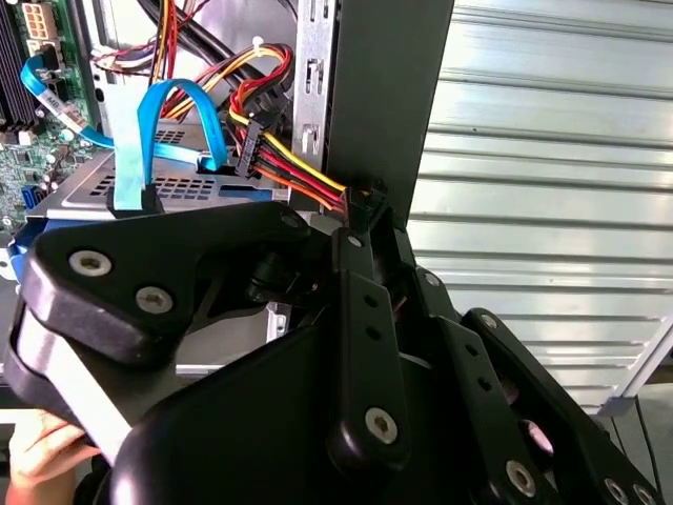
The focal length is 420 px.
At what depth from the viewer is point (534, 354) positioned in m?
0.492

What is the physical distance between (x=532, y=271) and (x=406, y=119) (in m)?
0.333

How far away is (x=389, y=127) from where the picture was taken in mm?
150

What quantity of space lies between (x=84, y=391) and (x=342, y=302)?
5.0cm

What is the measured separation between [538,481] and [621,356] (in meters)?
0.548

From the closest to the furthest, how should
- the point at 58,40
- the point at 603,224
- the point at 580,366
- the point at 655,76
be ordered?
1. the point at 58,40
2. the point at 655,76
3. the point at 603,224
4. the point at 580,366

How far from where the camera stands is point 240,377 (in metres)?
0.070

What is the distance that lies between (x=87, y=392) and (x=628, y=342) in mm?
586

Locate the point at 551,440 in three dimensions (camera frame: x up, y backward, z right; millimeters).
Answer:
(-43, -93, 49)

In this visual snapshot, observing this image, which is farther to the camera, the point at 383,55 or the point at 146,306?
the point at 383,55

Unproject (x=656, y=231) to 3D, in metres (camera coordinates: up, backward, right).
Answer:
(0.018, -0.406, 0.318)

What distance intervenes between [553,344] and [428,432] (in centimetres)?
47.9

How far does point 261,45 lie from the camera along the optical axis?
214 millimetres

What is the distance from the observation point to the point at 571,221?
39.2cm

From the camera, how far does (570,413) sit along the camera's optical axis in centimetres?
9.5

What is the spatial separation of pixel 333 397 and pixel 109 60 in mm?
285

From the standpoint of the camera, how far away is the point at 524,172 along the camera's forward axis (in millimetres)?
360

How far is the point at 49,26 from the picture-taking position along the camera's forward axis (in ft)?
0.823

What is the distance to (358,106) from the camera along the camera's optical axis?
14.5 cm

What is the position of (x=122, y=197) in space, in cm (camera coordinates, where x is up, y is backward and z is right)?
(1.6, -12.1, -6.2)

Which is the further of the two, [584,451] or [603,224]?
[603,224]

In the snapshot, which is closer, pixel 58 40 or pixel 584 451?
pixel 584 451

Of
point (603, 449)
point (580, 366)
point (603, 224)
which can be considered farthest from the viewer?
point (580, 366)
